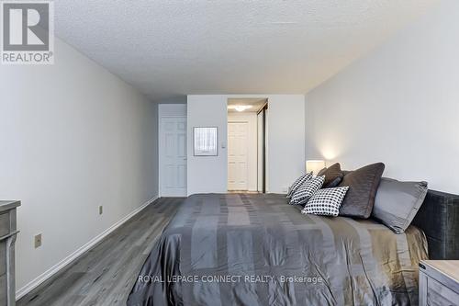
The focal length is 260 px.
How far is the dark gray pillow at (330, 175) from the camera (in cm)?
265.4
